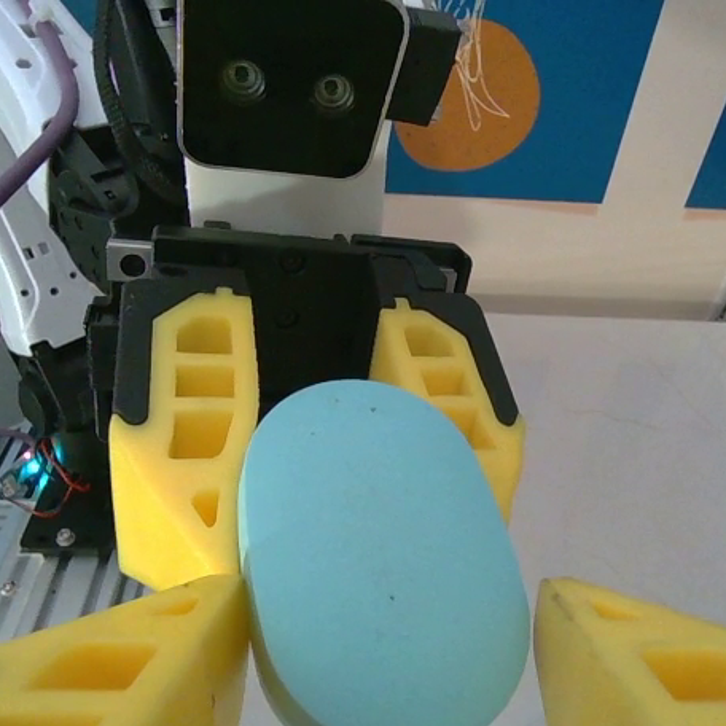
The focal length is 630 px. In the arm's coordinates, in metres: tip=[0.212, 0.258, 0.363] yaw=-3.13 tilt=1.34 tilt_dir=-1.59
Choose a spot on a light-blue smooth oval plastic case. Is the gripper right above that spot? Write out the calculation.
Light-blue smooth oval plastic case: pixel (382, 573)
Spot straight below the gripper: (397, 605)
Gap right in the picture: about -0.003 m
Gap up in the picture: about -0.001 m
Picture right, in the arm's axes = (cos(yaw), sin(yaw)) = (cos(-3.13), sin(-3.13)) = (-1.000, -0.012)
Picture up, in the arm's axes = (-sin(yaw), cos(yaw)) = (0.012, -1.000)
Move = gap right * picture right + gap up * picture up = -0.003 * (-1.000, -0.012) + (-0.001) * (0.012, -1.000) = (0.003, 0.001) m
Target = tip + move = (0.212, 0.258) + (0.003, 0.001) = (0.215, 0.259) m
Distance to move = sqrt(0.003^2 + 0.001^2) = 0.003 m
Lined up (within 0.02 m)? 0.003 < 0.02, so yes
